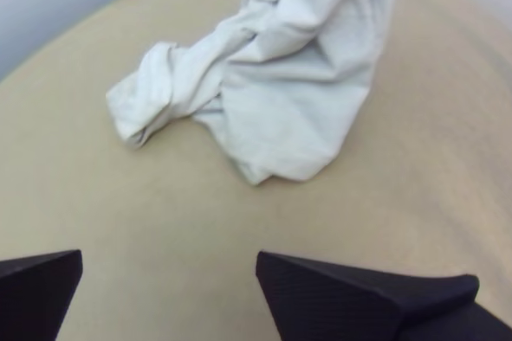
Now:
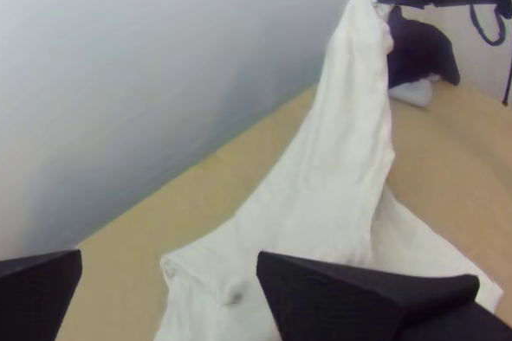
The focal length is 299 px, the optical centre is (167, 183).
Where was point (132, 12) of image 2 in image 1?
out of view
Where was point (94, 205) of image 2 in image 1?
out of view
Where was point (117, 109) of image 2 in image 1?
out of view
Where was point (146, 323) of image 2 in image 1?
[42, 176]
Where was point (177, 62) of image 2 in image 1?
out of view
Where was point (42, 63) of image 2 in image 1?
out of view
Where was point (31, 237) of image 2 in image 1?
out of view
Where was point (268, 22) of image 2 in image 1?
out of view
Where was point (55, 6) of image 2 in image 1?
out of view
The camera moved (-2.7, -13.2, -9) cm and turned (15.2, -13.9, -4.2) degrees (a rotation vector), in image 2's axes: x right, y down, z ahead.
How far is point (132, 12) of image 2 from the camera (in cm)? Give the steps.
In image 1: out of view, so can't triangulate
Depth: about 48.8 cm
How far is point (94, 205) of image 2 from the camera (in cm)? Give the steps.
In image 1: out of view, so can't triangulate
Depth: about 67.1 cm
